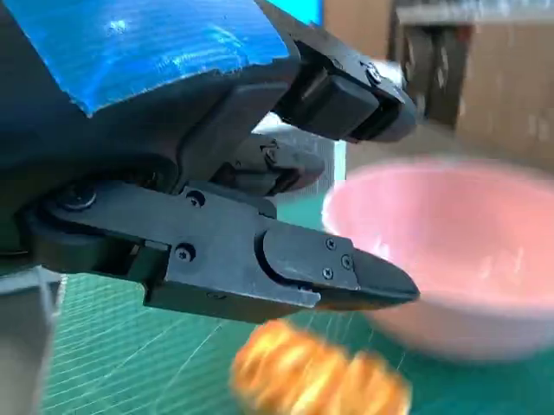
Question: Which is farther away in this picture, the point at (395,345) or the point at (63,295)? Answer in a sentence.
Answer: That's the point at (63,295).

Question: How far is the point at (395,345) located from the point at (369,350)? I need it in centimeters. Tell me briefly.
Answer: roughly 2.1cm

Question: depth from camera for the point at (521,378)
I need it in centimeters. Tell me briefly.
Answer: 22.9cm or so.

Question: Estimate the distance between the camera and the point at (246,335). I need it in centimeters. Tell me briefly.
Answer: Close to 28.2cm.

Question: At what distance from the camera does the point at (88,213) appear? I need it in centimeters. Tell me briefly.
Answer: Estimated at 6.1cm.

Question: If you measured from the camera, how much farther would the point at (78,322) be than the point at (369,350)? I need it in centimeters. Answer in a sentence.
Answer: Depth difference is 5.8cm.

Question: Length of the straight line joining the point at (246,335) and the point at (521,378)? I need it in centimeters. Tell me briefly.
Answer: 19.9cm or so.

